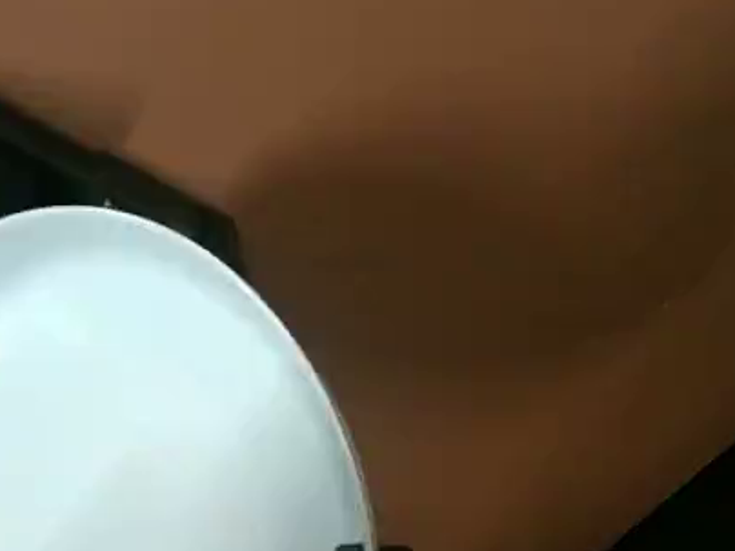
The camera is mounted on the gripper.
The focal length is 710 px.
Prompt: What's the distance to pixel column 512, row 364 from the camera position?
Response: Estimated at 16.5 in.

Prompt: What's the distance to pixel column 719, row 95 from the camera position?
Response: Estimated at 13.7 in.

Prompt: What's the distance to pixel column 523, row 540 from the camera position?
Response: Estimated at 20.6 in.

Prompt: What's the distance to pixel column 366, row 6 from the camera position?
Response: Estimated at 11.5 in.

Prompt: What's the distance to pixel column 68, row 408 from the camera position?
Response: Estimated at 7.5 in.

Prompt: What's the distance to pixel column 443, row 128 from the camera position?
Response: Estimated at 12.9 in.

